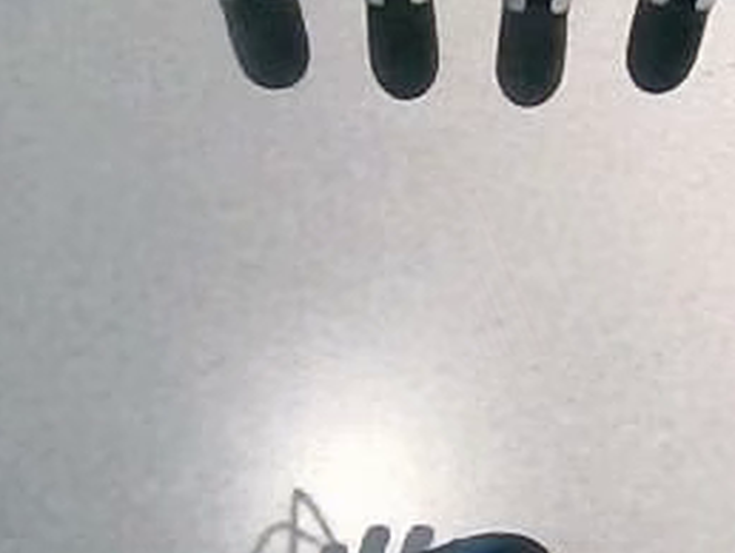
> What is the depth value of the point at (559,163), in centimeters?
62.4 cm
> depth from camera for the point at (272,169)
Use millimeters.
626 mm
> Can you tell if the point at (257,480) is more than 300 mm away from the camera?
yep
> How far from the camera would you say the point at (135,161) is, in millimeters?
630 mm
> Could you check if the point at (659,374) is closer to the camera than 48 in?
yep
